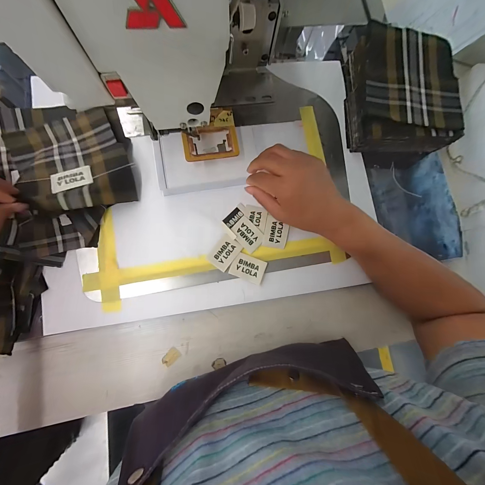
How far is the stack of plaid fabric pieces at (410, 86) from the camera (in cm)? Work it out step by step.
Endpoints: (389, 24), (389, 152)
Real size ≈ 21.0 cm
Size in the image = 152 - 24 = 128 px
Focal length ≈ 210 px
Depth = focal length · real size / size in the image = 210 · 21.0 / 128 = 34.5 cm
